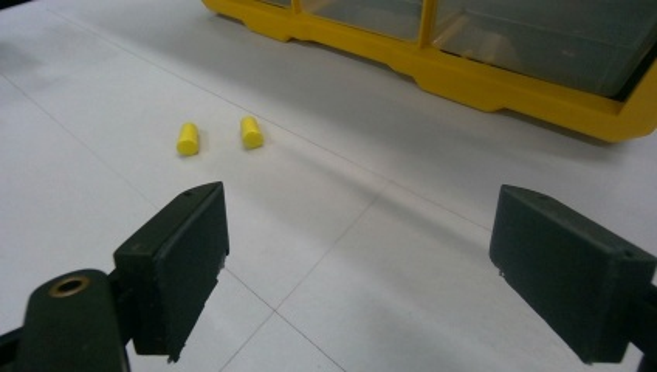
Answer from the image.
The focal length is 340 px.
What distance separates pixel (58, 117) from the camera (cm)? 25.8
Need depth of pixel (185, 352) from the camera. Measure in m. 0.140
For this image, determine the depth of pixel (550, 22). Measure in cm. 18.7
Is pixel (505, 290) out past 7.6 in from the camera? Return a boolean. False
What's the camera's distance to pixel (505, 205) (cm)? 9.0
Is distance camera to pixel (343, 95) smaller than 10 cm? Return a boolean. False
